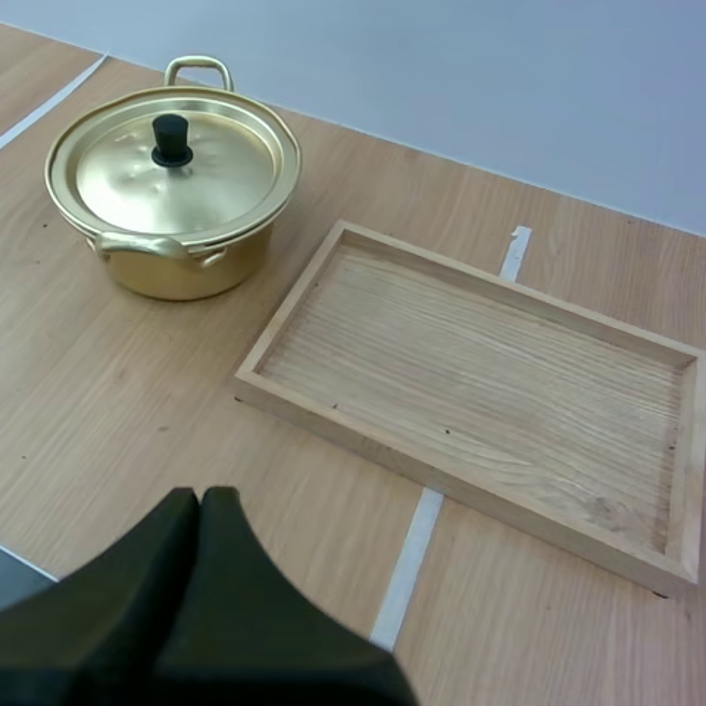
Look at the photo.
Query: Determine the length of the wooden tray.
Result: 26.1 centimeters.
